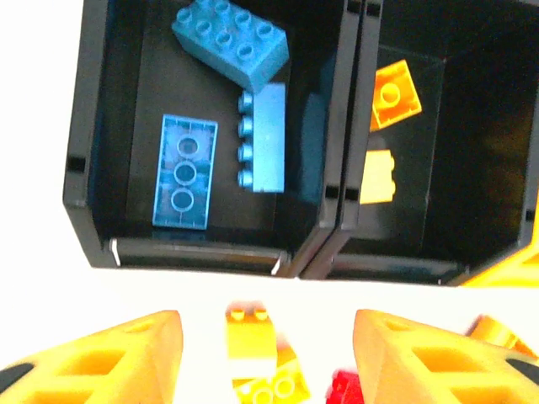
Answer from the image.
Question: Is the horizontal gap from the yellow lego near column 396, row 100 to the left edge bigger than half the image width?
Answer: Yes.

Question: To switch this shot from landscape to portrait, suppose you rotate it a quarter turn to the right, clockwise. Would the small blue brick near column 261, row 128 then sit above or below the yellow lego near column 396, row 100?
Answer: Above.

Question: The black bin near column 459, row 215 would fall on which page of a book spread, right or left, if the image is printed mirrored?
Answer: Left.

